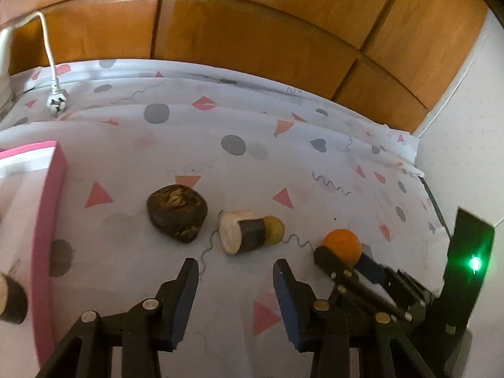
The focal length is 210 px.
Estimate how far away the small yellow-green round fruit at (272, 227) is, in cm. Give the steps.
True size ≈ 2.4 cm
Edges: (272, 215), (274, 244)
Apparent size = sqrt((274 - 272)^2 + (244 - 215)^2) = 29 px
Depth = focal length * true size / apparent size = 210 * 2.4 / 29 = 17.4 cm
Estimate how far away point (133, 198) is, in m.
0.17
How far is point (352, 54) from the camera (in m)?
0.30
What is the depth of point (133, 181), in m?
0.17
